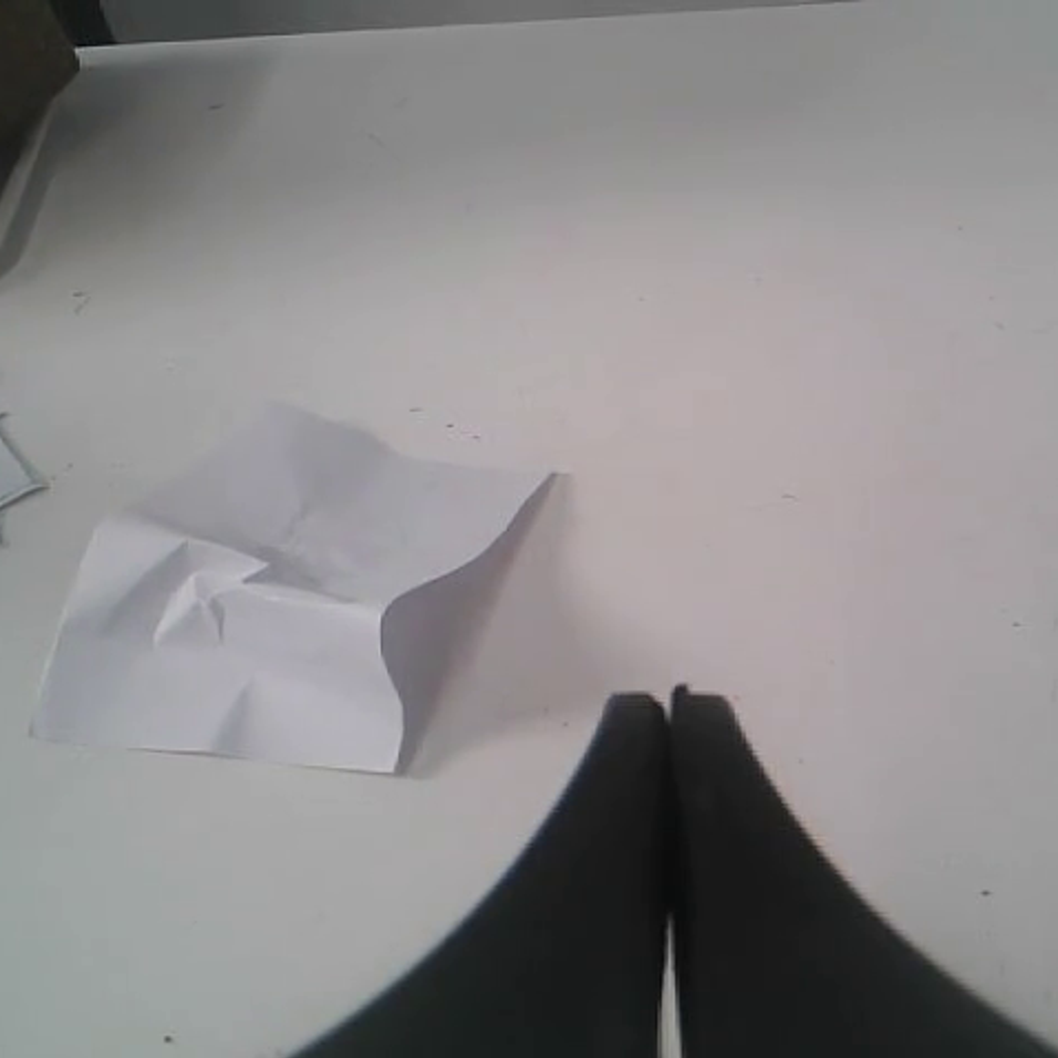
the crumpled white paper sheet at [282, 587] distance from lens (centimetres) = 28.8
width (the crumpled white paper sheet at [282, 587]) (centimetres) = 10.8
